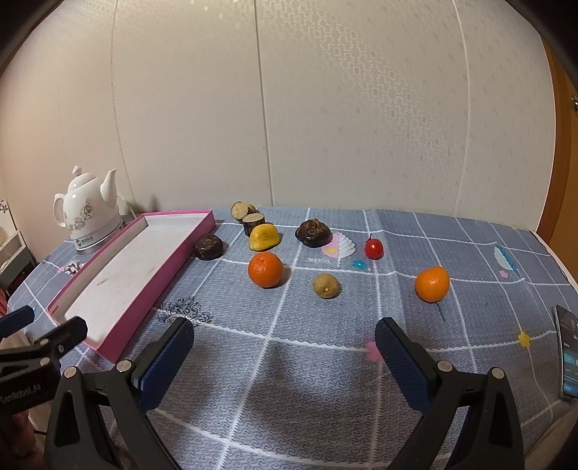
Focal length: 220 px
To bring the blue patterned cloth @ (277,384) to the red cherry tomato @ (374,248), is the motion to the right or to the left in the image?

right

For reaching the blue patterned cloth @ (277,384), does the red cherry tomato @ (374,248) go up or down in the picture?

down

The small tan fruit @ (326,286) needs to end up where the red cherry tomato @ (374,248) is; how far left/right, up/down and forward/back should it go by the camera's axes?

right 7.5cm, up 3.9cm and forward 5.2cm

Would the small tan fruit @ (326,286) turn out narrow enough for fingers spreading to 6cm? Return a boolean.

true

Compared with the blue patterned cloth @ (277,384), is the red cherry tomato @ (374,248) closer to the camera or farther from it?

farther

